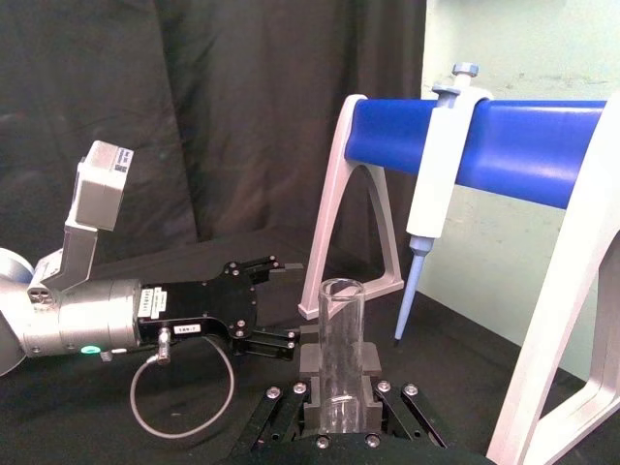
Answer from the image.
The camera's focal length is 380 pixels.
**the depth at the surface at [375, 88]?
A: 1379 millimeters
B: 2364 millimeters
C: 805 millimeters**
C: 805 millimeters

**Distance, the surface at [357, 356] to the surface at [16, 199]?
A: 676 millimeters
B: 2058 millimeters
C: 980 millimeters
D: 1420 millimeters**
A: 676 millimeters

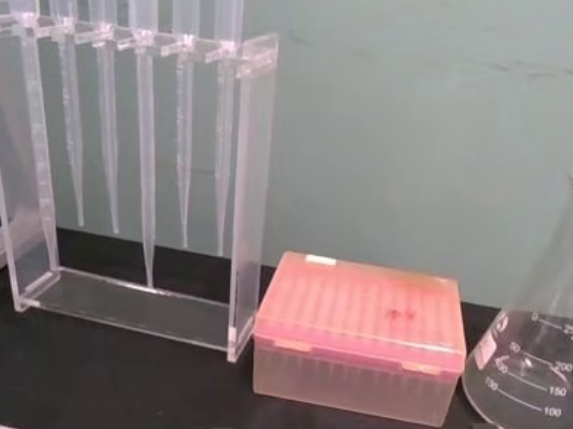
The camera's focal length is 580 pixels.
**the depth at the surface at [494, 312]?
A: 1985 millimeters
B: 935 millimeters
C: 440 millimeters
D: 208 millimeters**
C: 440 millimeters

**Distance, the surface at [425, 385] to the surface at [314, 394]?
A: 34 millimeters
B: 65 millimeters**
B: 65 millimeters

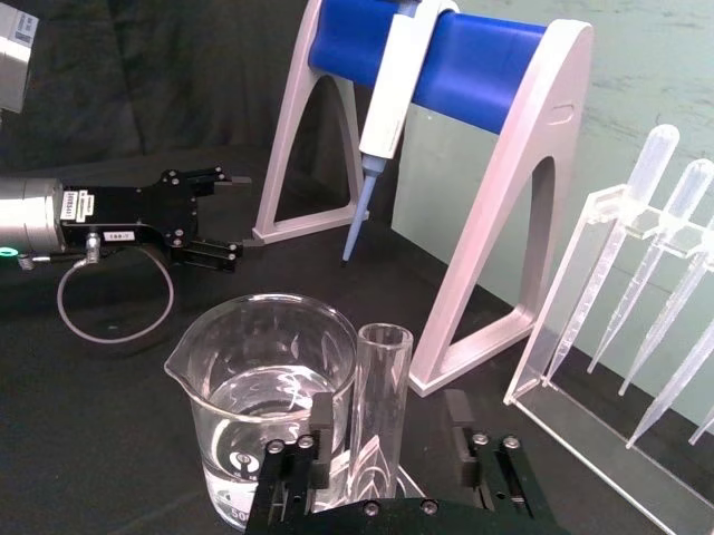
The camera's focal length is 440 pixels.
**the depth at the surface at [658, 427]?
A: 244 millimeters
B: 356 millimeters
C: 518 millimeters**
B: 356 millimeters

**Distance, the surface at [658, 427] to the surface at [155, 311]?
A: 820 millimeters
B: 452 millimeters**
B: 452 millimeters

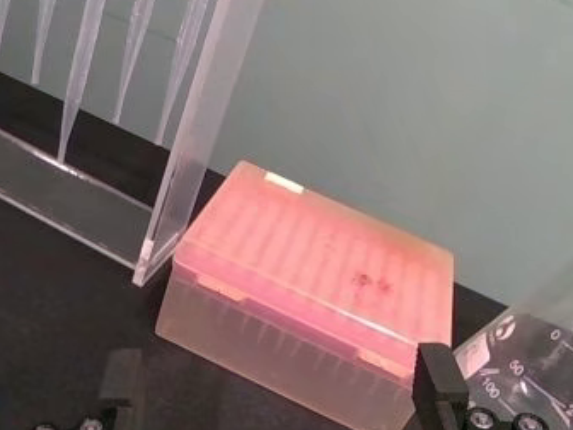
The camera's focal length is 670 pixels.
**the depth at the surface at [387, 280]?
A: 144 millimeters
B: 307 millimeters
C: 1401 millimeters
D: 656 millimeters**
B: 307 millimeters

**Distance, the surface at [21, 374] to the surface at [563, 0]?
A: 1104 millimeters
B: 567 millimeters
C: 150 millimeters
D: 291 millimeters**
B: 567 millimeters

